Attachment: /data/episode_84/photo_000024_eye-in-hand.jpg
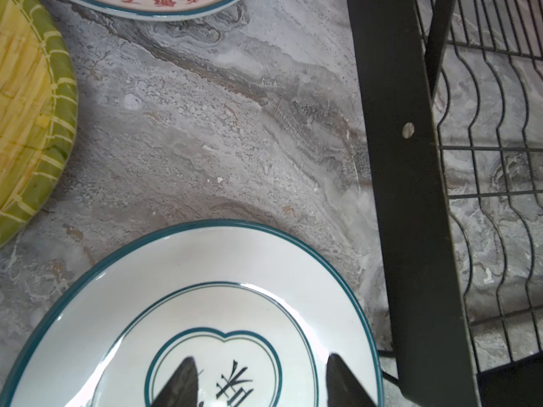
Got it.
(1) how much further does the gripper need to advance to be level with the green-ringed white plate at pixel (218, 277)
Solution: About 70 millimetres
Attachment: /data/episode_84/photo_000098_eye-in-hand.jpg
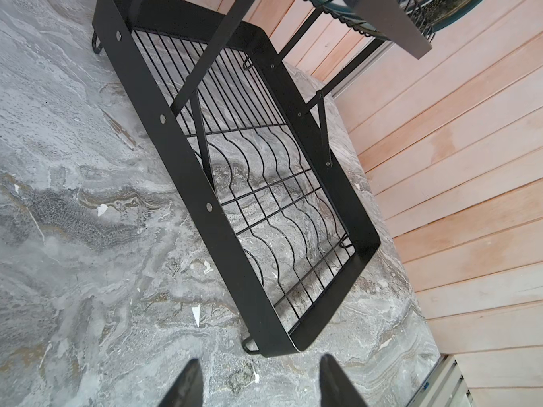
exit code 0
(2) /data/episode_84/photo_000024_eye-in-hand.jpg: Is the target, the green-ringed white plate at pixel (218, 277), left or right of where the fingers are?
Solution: Left
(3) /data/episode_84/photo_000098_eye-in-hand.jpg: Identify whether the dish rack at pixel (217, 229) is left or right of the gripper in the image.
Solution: Left
